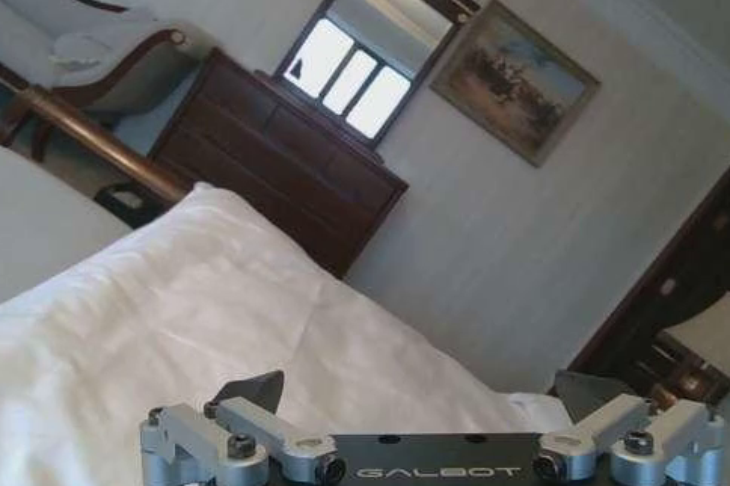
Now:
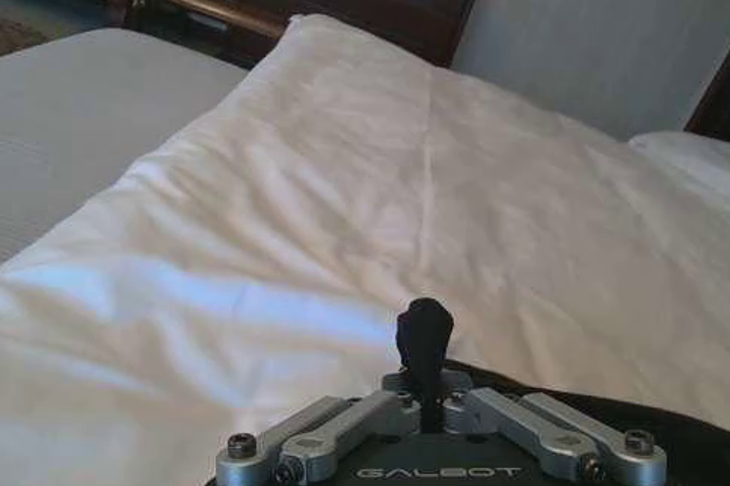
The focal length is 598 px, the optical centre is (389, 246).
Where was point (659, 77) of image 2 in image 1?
[549, 318]
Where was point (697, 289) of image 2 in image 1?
out of view
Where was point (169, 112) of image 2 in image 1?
out of view
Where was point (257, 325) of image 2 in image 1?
out of view
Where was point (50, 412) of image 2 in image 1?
out of view
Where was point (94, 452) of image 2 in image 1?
out of view
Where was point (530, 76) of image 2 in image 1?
[432, 285]
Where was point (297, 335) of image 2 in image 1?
out of view
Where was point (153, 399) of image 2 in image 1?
out of view
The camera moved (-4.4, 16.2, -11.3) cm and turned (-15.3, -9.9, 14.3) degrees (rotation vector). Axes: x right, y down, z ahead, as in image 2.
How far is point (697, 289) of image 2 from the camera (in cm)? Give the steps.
Same point in image 1: out of view, so can't triangulate
Depth by eye ~ 78.0 cm
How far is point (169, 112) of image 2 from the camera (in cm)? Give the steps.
Same point in image 1: out of view, so can't triangulate
Depth by eye ~ 115.6 cm
